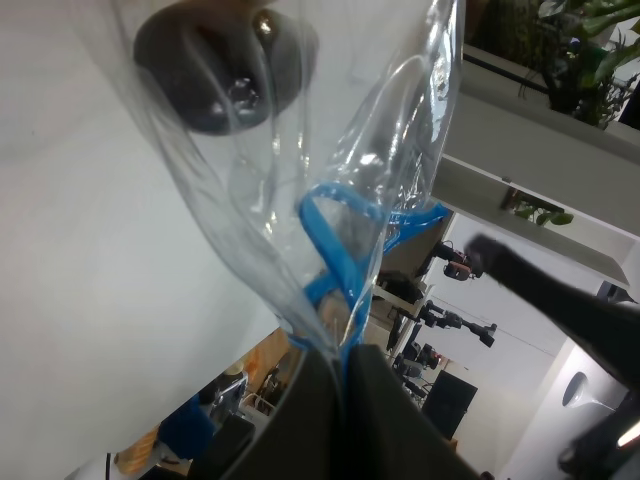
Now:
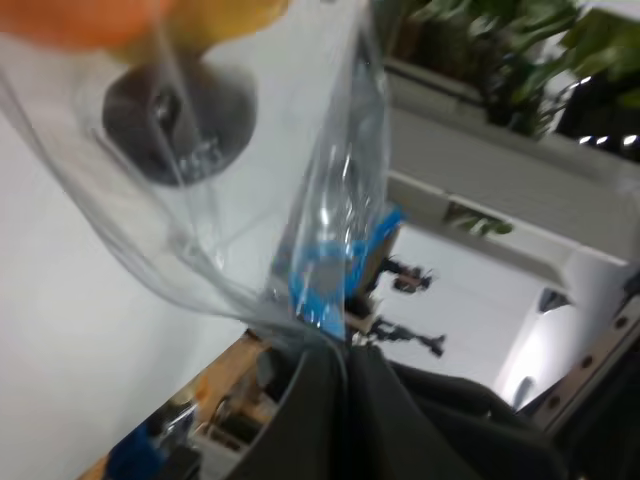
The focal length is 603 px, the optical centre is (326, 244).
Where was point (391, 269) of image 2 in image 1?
[443, 255]
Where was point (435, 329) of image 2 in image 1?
[485, 318]
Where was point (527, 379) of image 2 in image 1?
[579, 374]
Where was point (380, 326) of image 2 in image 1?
[429, 311]
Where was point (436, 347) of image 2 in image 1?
[486, 336]
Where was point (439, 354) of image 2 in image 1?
[489, 343]
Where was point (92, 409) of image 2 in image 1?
[153, 376]
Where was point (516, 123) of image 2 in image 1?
[579, 111]
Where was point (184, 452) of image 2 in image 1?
[235, 422]
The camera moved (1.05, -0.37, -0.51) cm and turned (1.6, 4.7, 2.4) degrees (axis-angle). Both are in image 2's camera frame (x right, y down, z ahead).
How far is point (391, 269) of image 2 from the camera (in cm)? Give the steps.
Same point in image 1: (443, 255)
Lens distortion: small
Corrected for the turn = (443, 255) rotated by (-1.6, -4.7, -2.4) degrees = (393, 268)
Shift in x = 393 - 391 = 2 px, too small to triangulate
Depth by eye: about 455.3 cm
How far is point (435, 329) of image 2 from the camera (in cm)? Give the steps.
Same point in image 1: (485, 318)
Lens distortion: small
Corrected for the turn = (485, 318) rotated by (-1.6, -4.7, -2.4) degrees = (437, 328)
Shift in x = 437 - 435 = 2 px, too small to triangulate
Depth by eye: about 466.6 cm
